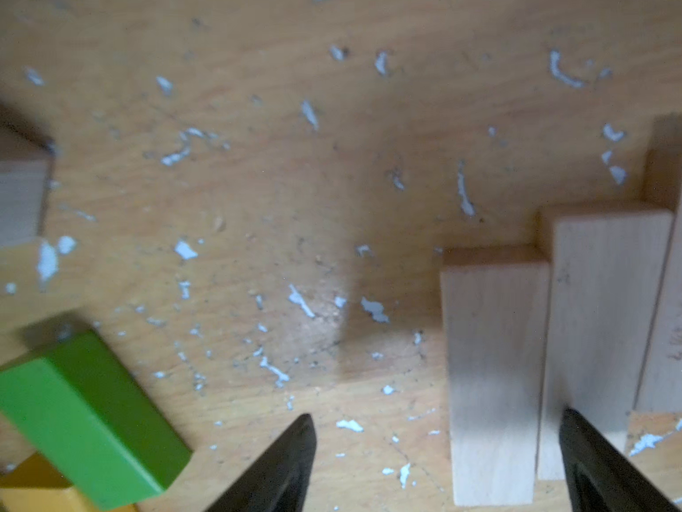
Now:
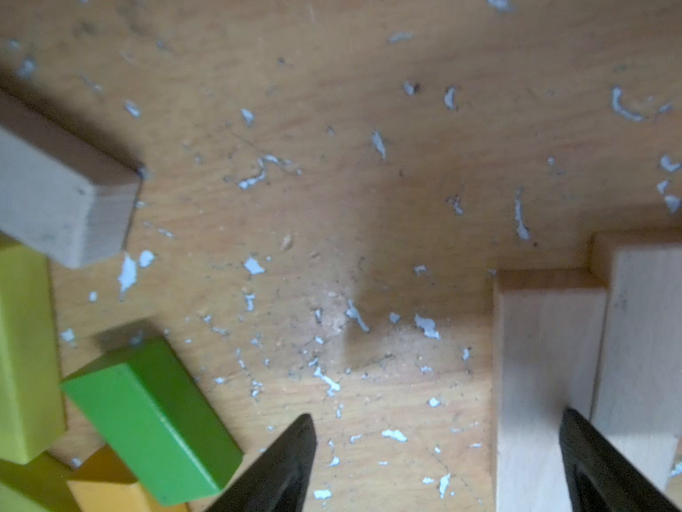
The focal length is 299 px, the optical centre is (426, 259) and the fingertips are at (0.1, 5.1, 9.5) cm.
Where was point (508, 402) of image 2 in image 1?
[457, 386]
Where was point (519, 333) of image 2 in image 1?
[463, 312]
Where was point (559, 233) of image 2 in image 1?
[505, 208]
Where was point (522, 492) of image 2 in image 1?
[478, 478]
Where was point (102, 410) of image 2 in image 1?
[26, 412]
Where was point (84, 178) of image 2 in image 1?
out of view
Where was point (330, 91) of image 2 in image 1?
[253, 56]
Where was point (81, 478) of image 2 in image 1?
[11, 485]
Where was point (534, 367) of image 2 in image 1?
[480, 347]
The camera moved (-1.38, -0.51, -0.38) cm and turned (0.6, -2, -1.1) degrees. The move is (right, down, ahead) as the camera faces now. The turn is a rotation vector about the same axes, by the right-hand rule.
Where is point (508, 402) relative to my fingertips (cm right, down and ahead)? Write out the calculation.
In image 1: (457, 386)
Lens distortion: small
Corrected for the turn = (457, 386) rotated by (-0.6, 2, 1.1) degrees = (465, 391)
Shift in x = 465 - 508 = -43 px
Pixels from centre = 465 - 426 = 39 px
Depth = (focal length * move right - pixels from centre * move ahead) / shift = (299 * (-1.38) - 39 * (-0.38)) / (-43) = (-412.62 - (-14.82)) / (-43) = -397.8 / (-43) = 9.3 cm
Right of the camera ~ 2.5 cm
Down from the camera ~ 4.2 cm
From the fingertips = (right, down, depth) - fingertips = (2.5, 4.2, 9.3) - (0.1, 5.1, 9.5) = (2.4, -0.9, -0.2) cm
Is that point where the fingertips would close? maybe
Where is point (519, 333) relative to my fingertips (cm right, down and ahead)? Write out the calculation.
In image 1: (463, 312)
Lens distortion: small
Corrected for the turn = (463, 312) rotated by (-0.6, 2, 1.1) degrees = (473, 316)
Shift in x = 473 - 519 = -46 px
Pixels from centre = 473 - 426 = 47 px
Depth = (focal length * move right - pixels from centre * move ahead) / shift = (299 * (-1.38) - 47 * (-0.38)) / (-46) = (-412.62 - (-17.86)) / (-46) = -394.76 / (-46) = 8.6 cm
Right of the camera = (x - centre x) * depth / focal length = (519 - 426) * 8.6 / 299 = 2.7 cm
Down from the camera = (y - centre y) * depth / focal length = (333 - 259) * 8.6 / 299 = 2.1 cm
From the fingertips = (right, down, depth) - fingertips = (2.7, 2.1, 8.6) - (0.1, 5.1, 9.5) = (2.6, -3.0, -0.9) cm
Is that point where the fingertips would close? no
